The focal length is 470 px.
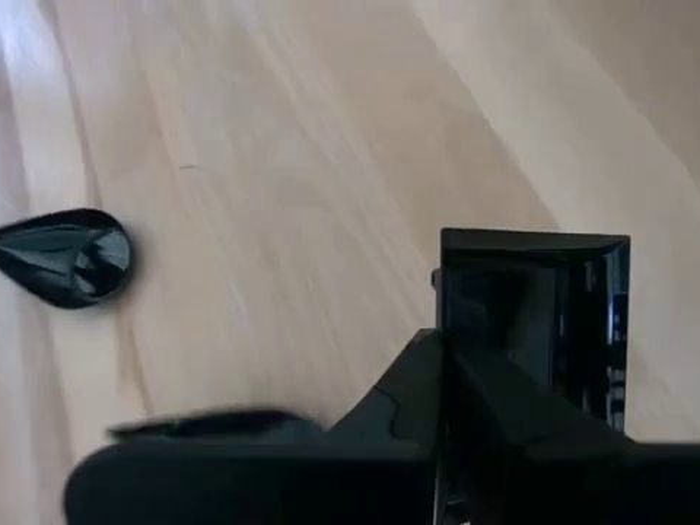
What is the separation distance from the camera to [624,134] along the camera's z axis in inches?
6.51

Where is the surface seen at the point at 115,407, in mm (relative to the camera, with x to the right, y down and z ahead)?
(-109, 68, 229)

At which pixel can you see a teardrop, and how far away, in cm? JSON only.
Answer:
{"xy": [61, 258], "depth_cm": 24.3}

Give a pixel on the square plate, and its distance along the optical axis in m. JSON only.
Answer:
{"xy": [535, 312], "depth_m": 0.108}

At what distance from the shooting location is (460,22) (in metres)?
0.206

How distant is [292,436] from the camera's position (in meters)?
0.179

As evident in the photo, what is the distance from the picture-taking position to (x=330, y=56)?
23.1 cm

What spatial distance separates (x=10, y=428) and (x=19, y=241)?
0.311 ft

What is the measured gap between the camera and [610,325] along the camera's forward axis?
104 millimetres

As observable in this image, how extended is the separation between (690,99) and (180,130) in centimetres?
23.5

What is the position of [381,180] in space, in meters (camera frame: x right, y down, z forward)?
(0.014, -0.035, 0.202)

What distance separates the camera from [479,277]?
109 mm

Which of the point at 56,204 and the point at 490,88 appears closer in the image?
the point at 490,88

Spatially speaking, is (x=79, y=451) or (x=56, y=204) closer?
(x=79, y=451)

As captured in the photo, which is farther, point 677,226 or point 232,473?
point 677,226

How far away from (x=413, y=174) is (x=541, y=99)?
2.31 inches

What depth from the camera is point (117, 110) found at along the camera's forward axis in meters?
0.283

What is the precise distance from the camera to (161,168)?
0.845 feet

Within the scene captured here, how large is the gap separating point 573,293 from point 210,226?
176mm
